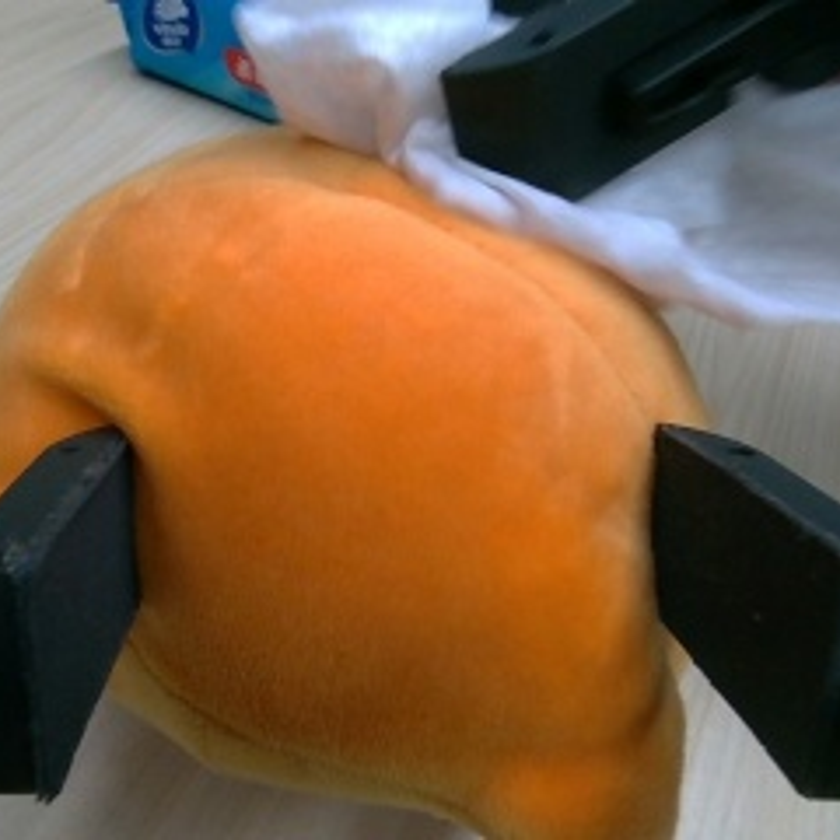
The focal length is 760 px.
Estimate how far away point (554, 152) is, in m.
0.096
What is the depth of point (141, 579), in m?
0.092
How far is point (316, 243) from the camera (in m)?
0.082
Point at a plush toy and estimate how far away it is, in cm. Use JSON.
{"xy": [383, 383], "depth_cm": 7.9}
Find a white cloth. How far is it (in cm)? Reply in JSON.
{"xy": [775, 222], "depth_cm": 10.7}
